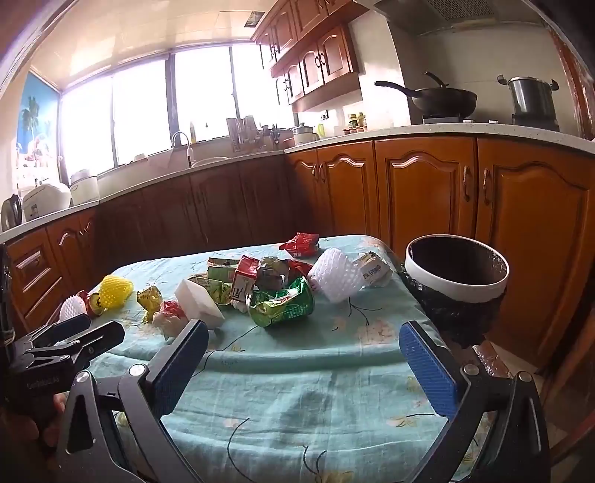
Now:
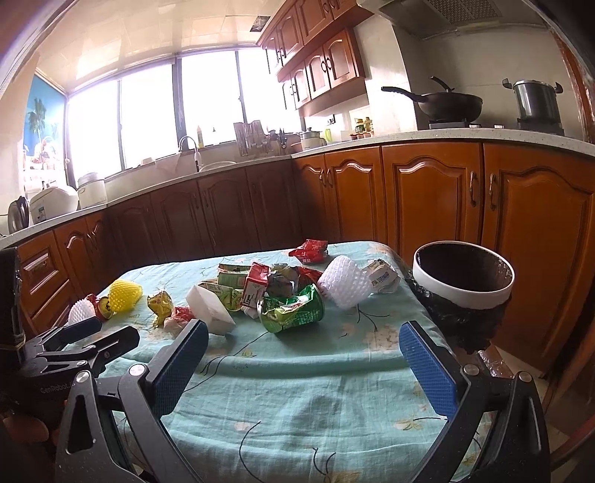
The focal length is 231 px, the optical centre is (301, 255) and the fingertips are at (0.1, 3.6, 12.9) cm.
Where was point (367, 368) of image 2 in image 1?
[359, 363]
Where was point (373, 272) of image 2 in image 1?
[365, 264]
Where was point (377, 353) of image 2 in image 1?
[369, 347]
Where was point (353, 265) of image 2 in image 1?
[343, 257]
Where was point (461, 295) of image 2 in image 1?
[455, 288]
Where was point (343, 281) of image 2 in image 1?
[334, 274]
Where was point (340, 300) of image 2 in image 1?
[330, 293]
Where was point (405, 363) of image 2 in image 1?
[400, 359]
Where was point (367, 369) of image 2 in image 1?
[359, 364]
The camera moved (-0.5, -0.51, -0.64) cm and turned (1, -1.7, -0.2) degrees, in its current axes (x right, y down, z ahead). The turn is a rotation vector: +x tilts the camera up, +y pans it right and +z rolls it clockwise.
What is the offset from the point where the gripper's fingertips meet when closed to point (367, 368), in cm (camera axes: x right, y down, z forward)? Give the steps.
In image 1: (359, 363)
Lens distortion: too large to triangulate
Estimated depth ≈ 21.3 cm
Right of the camera ≈ 7.0 cm
Down from the camera ≈ 11.9 cm
From the fingertips = (right, down, depth) - fingertips = (7.0, 11.9, 21.3) - (0.1, 3.6, 12.9) = (6.9, 8.3, 8.4) cm
Between the fingers? no
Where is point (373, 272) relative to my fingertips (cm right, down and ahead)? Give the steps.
In image 1: (365, 264)
Lens distortion: small
Corrected for the turn = (365, 264) rotated by (-1, 1.7, 0.2) degrees = (372, 268)
Parallax in y = 268 - 272 = -4 px, too small to triangulate
Estimated depth ≈ 32.3 cm
Right of the camera ≈ 10.6 cm
Down from the camera ≈ 2.4 cm
From the fingertips = (right, down, depth) - fingertips = (10.6, 2.4, 32.3) - (0.1, 3.6, 12.9) = (10.5, -1.2, 19.4) cm
Between the fingers? no
